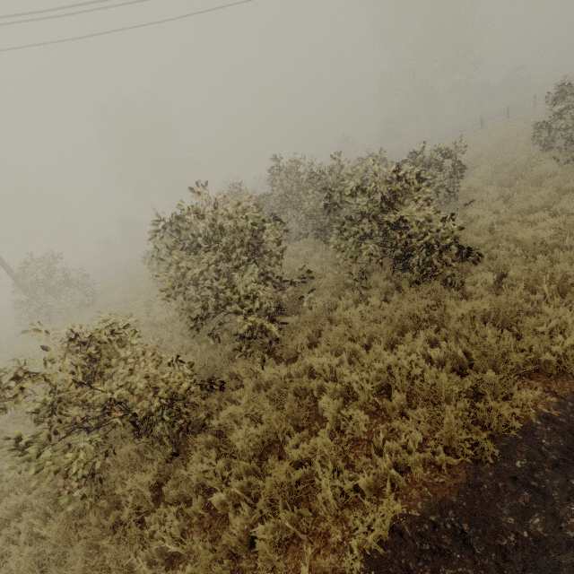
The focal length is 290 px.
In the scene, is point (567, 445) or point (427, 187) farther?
point (427, 187)

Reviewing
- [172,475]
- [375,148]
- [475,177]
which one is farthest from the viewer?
[375,148]

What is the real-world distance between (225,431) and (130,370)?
2.08 m

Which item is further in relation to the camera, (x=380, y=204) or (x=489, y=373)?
(x=380, y=204)

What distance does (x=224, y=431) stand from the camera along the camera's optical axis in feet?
15.6

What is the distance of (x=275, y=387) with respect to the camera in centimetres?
539

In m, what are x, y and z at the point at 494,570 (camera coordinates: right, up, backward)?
(1.95, -2.67, -2.70)

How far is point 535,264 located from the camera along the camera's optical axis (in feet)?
19.3

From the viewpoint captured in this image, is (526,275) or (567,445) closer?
(567,445)

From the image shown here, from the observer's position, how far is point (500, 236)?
725 cm

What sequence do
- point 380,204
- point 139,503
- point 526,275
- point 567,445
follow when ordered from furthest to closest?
point 380,204, point 526,275, point 139,503, point 567,445

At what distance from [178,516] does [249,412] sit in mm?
1670

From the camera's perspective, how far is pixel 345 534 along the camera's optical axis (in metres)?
3.30

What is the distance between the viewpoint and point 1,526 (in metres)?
4.78

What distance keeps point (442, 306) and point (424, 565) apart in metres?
4.21

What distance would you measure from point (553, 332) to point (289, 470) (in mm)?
4358

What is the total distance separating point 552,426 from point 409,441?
173cm

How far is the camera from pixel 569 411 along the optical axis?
3.65m

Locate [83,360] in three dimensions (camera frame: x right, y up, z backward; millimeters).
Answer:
(-3022, -1087, -4270)

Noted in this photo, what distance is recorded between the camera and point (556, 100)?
9.55 meters
